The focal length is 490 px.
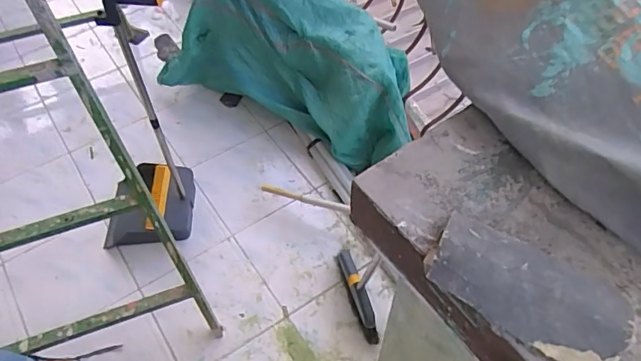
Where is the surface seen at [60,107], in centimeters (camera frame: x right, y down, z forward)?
(-111.3, -30.9, 205.4)

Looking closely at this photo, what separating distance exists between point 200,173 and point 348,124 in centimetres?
51.5

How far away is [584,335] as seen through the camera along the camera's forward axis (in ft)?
1.17

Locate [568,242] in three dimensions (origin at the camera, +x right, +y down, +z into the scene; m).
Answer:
(0.205, 0.052, 0.421)

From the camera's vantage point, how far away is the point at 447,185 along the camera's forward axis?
0.46 m

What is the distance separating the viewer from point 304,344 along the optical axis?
127.7 cm

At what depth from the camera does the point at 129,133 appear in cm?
179.3

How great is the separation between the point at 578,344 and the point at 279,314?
1035mm

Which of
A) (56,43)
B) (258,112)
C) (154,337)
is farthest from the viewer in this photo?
(258,112)

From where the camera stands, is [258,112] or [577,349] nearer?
[577,349]

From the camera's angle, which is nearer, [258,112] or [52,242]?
[52,242]

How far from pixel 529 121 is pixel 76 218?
0.86m

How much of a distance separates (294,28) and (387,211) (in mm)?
1263

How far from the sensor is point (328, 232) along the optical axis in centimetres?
148.6

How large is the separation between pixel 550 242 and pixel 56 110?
2.13 metres

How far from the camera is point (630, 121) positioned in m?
0.42

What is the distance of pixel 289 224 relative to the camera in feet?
4.90

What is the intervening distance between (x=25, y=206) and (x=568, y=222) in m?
1.67

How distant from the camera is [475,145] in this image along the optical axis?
48.0 cm

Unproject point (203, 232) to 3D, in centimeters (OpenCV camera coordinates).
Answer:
(-35.2, 15.5, 145.6)

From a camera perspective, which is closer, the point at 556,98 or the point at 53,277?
the point at 556,98

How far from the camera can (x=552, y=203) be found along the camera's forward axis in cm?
44.3

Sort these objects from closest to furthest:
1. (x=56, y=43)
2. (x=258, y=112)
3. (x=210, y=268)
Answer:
(x=56, y=43) → (x=210, y=268) → (x=258, y=112)
